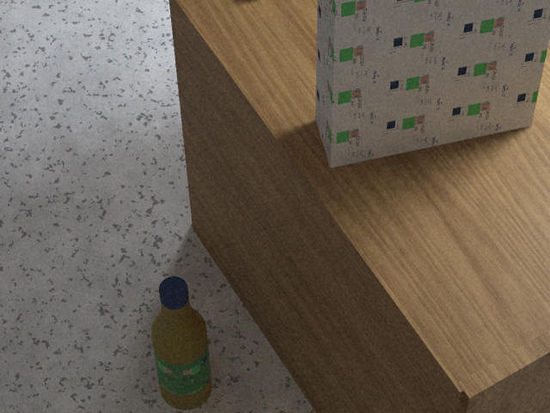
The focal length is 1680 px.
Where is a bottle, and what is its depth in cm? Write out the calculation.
Location: (180, 348)
Endpoints: (153, 346), (207, 340)
Span in the image = sqrt((207 - 153)^2 + (346 - 340)^2) = 54 px
Physical span: about 5.8 cm
Distance from the camera = focal length * physical span / span in the image = 1680 * 5.8 / 54 = 180.4 cm
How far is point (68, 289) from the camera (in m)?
1.988
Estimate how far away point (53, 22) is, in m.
2.196
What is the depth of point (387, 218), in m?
1.501
